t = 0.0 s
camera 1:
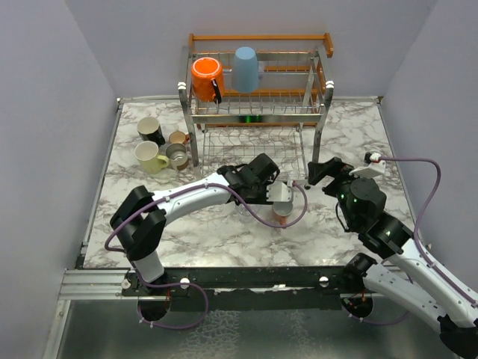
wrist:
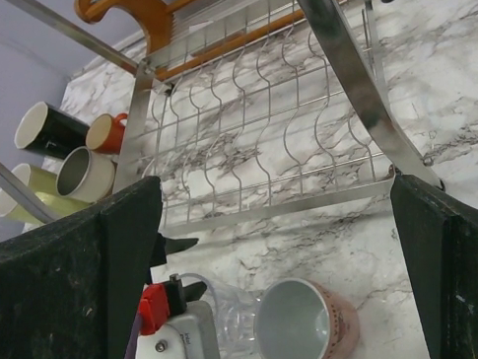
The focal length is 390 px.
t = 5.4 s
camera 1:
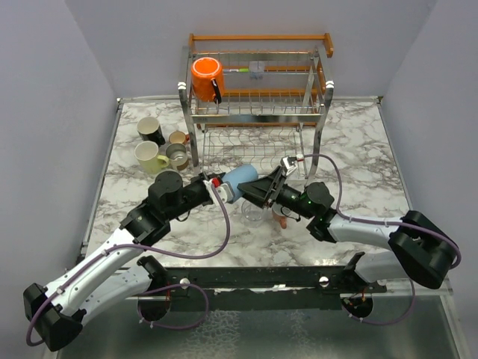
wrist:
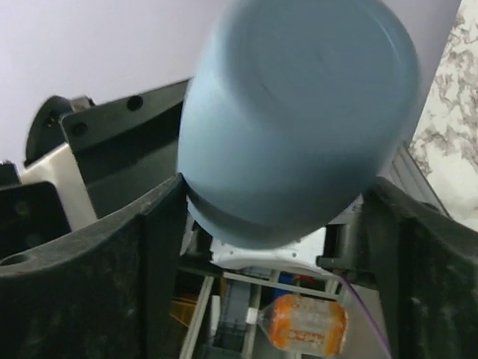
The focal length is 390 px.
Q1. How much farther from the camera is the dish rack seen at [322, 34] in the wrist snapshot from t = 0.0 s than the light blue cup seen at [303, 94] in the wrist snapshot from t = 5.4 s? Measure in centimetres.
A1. 13.3 cm

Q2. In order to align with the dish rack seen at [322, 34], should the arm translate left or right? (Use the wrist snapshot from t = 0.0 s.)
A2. right

